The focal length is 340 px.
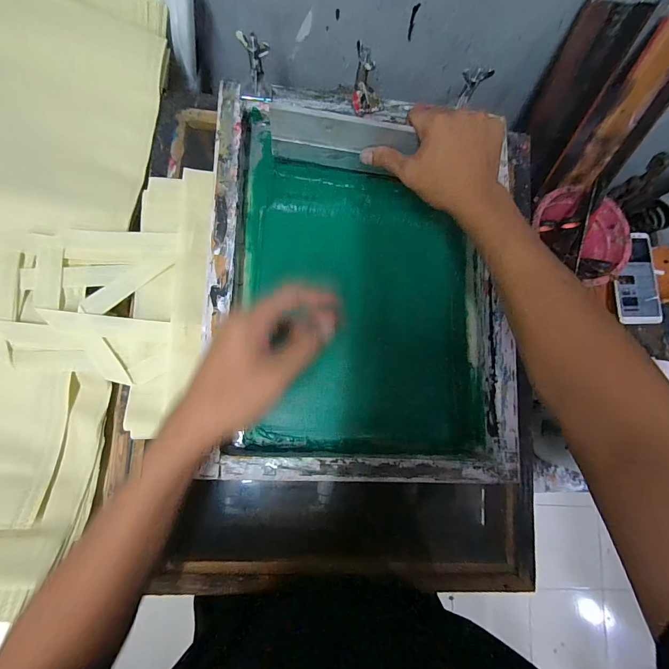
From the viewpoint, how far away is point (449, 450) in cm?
40.3

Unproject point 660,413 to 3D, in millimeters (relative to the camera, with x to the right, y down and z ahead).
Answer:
(213, 51, 220)

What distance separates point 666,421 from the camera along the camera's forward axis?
8.54 inches

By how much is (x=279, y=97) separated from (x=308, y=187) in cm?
10.3

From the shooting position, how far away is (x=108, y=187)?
418 mm

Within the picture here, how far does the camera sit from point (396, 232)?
42.9cm

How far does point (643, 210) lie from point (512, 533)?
0.579 metres

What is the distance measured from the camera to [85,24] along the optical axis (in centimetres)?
41.1

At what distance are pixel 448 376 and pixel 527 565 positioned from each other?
238 millimetres

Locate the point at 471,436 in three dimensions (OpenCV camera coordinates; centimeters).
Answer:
(16.6, 12.4, 40.8)

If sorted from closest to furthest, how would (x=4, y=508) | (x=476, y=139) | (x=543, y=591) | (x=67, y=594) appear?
1. (x=67, y=594)
2. (x=476, y=139)
3. (x=4, y=508)
4. (x=543, y=591)

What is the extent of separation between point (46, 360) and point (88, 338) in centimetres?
5.7

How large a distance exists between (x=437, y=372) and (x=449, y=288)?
4.23 inches

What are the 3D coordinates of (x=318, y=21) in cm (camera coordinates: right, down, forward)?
(-2.1, -41.7, 44.8)

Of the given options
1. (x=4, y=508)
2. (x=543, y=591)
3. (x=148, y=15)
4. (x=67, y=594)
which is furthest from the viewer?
(x=543, y=591)

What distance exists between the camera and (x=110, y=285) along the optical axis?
37.7cm

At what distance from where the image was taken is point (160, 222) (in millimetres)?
394

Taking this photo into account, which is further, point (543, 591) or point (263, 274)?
point (543, 591)

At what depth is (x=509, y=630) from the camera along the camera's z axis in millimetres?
1223

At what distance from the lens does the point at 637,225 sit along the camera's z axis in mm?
590

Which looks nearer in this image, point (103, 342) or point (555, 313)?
point (555, 313)

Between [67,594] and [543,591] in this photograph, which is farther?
[543,591]

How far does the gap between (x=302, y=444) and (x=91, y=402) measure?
0.847 feet
